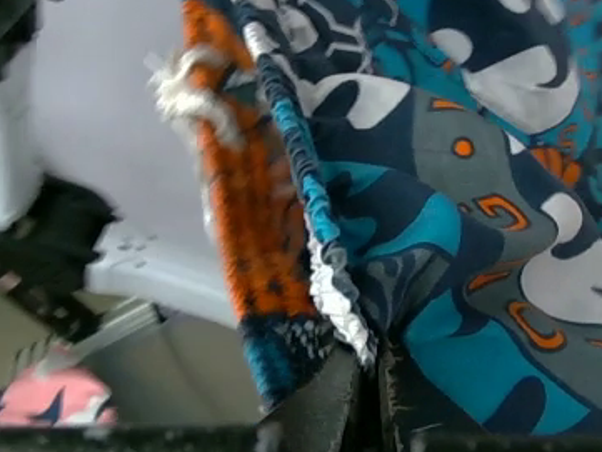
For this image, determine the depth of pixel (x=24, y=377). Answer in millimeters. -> 963 millimetres.
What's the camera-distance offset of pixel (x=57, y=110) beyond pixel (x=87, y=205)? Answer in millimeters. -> 152 millimetres.
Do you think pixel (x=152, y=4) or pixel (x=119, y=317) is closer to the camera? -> Pixel (x=152, y=4).
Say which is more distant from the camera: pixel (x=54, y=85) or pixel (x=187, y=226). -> Pixel (x=187, y=226).
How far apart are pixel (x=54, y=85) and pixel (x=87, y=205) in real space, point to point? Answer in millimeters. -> 206 millimetres.
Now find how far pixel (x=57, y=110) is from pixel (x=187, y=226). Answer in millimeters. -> 225 millimetres.
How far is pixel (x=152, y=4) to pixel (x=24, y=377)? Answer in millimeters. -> 568 millimetres.
